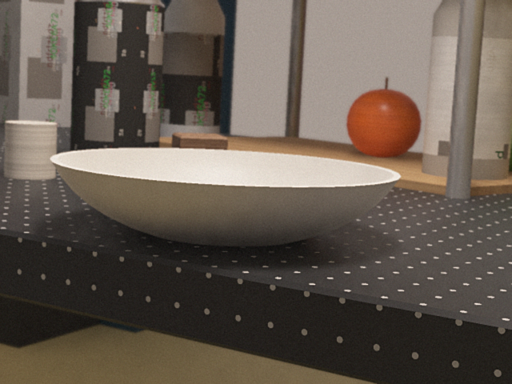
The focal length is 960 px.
1. please estimate depth for the cylinder at (30, 150)
(in mm) A rough figure will do.
595 millimetres.
2. Estimate, in the real 3D scene, the distance from the spot at (168, 254) to the can at (117, 74). (in mm) A rough figure will do.
322 millimetres.
3. Need to know if the can at (117, 74) is further from the camera than the bowl at (224, 203). True or false?
True.
4. distance camera the spot at (46, 210)
(in mm) A rough figure will do.
479 millimetres.
5. I need to know which of the spot at (55, 363) and the spot at (386, 227) is farther from the camera.
The spot at (55, 363).
6. Looking at this photo, what's the depth of the spot at (347, 175) in mm? A rough figure will do.
479 millimetres.
7. What depth does the camera see the spot at (168, 254) at in mm? A rough figure will do.
383 millimetres.
